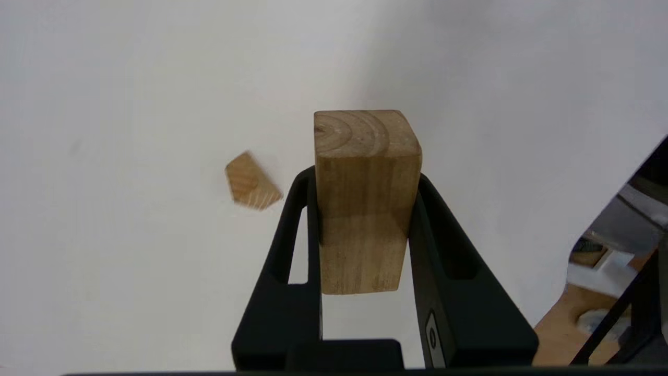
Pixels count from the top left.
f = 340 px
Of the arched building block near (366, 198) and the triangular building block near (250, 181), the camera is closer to the arched building block.
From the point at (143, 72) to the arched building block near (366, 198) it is 9.0 inches.
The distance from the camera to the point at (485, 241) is 11.2 inches.
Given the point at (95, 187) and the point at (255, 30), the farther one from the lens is the point at (95, 187).
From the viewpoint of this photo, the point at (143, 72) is 9.7 inches away.
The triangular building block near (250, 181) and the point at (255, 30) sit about 4.2 inches from each other.
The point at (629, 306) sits 12.0 inches from the camera.
